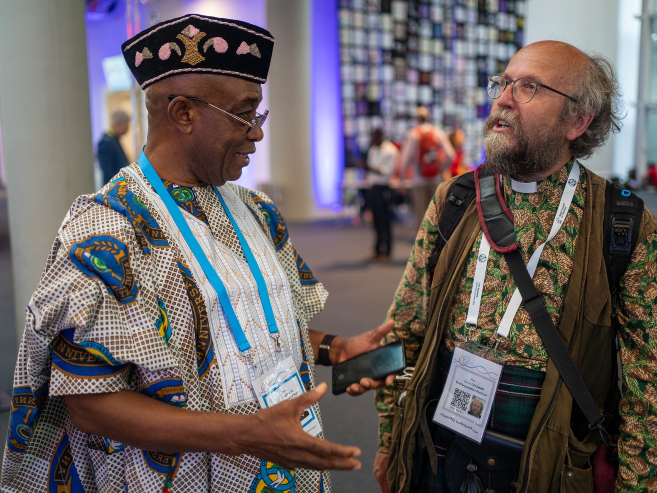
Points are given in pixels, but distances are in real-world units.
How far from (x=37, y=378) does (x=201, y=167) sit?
55 cm

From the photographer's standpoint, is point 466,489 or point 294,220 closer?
point 466,489

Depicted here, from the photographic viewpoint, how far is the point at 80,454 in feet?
4.05

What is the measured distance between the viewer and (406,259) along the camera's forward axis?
792 centimetres

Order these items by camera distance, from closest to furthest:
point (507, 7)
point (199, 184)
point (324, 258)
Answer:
point (199, 184)
point (324, 258)
point (507, 7)

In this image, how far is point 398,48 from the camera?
13.2 m

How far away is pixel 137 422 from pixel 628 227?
124 centimetres

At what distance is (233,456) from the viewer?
47.6 inches

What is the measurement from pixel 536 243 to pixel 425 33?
13.3m

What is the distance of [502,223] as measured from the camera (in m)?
1.56

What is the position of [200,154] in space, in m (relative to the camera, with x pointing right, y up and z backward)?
(-0.29, 0.21, -1.28)

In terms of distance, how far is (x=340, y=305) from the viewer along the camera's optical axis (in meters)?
5.62

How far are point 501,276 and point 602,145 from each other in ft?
1.92

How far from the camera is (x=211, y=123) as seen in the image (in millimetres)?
1251

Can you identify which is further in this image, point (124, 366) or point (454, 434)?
point (454, 434)

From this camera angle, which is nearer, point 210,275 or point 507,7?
point 210,275

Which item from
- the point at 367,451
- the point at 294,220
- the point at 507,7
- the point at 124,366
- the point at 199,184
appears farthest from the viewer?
the point at 507,7

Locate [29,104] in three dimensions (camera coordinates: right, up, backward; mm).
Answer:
(-1640, 781, -3165)

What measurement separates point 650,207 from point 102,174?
494 inches

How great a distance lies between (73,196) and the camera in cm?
337

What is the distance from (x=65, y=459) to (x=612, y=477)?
1.34 meters

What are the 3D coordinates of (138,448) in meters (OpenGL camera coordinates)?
(-0.38, -0.41, -1.16)

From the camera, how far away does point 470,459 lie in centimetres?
155
